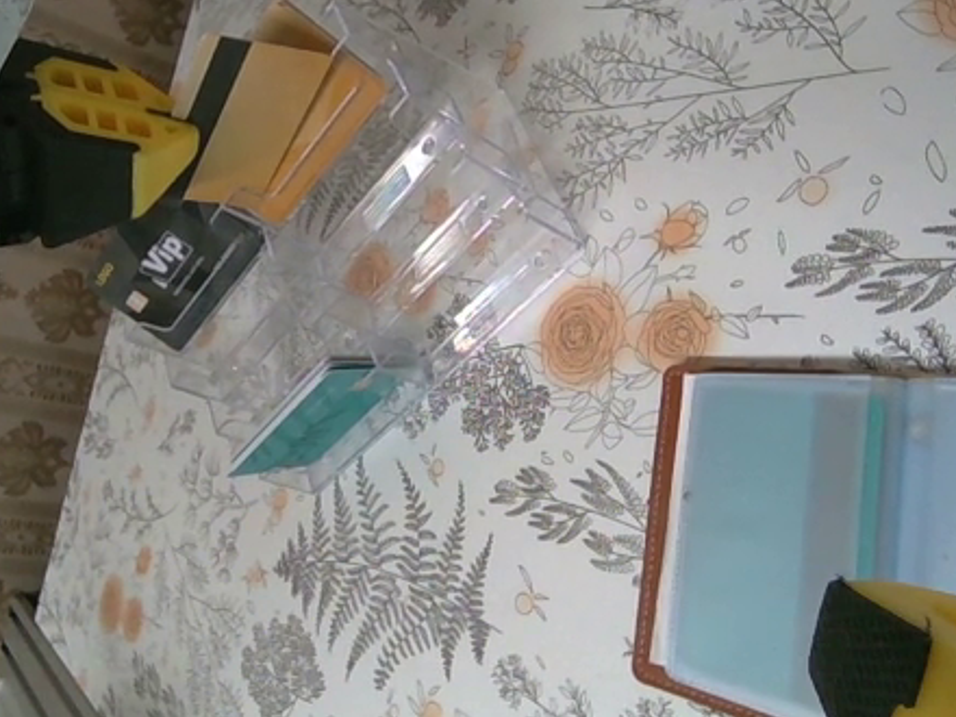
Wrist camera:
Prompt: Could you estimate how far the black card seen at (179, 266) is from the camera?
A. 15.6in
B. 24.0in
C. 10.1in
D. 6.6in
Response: A.

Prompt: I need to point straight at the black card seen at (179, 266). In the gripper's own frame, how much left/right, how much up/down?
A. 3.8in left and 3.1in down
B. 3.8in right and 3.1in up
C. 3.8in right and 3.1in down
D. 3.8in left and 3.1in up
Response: A.

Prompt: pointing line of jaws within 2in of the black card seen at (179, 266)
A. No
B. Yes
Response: A.

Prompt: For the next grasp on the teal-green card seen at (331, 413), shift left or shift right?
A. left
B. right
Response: A.

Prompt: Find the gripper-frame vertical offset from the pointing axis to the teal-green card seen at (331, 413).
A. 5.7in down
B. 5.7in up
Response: A.

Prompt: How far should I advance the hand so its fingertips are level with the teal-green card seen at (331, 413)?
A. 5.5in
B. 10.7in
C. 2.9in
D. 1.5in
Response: B.

